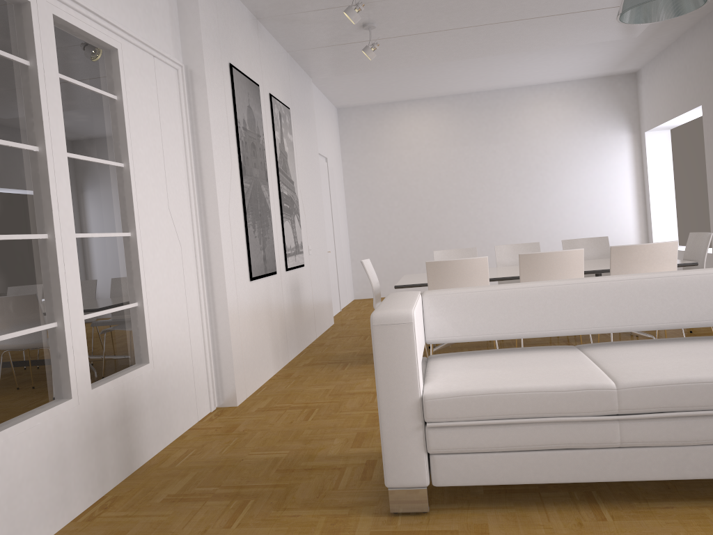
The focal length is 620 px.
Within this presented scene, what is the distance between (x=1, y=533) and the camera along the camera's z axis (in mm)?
2378

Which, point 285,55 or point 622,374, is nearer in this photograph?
point 622,374

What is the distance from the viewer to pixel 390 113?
11.1m

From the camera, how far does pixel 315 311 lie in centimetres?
738

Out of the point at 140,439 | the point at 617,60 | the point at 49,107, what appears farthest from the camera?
the point at 617,60

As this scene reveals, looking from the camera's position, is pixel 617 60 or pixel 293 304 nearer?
pixel 293 304

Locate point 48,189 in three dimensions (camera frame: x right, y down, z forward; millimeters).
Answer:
(-1425, -299, 2855)

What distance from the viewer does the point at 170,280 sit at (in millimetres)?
4004

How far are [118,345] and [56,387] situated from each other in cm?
58

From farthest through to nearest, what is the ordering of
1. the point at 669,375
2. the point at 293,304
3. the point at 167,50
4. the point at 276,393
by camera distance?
the point at 293,304 > the point at 276,393 > the point at 167,50 > the point at 669,375

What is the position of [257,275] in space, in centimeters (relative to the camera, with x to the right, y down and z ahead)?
(-84, 18, 521)

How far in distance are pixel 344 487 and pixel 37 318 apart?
5.24 feet

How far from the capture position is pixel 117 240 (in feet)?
11.4

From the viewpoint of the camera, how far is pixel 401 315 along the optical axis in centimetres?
251

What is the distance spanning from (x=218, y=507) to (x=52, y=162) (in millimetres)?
1768

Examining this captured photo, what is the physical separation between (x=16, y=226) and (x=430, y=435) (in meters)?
1.97

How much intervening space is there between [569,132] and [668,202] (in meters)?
2.00

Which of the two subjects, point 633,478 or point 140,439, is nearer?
point 633,478

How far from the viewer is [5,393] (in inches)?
99.4

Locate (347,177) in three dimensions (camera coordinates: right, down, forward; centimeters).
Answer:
(-17, -140, 1130)

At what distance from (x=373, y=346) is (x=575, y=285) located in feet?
3.74

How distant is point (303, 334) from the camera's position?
6.71 m

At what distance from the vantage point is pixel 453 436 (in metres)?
2.48
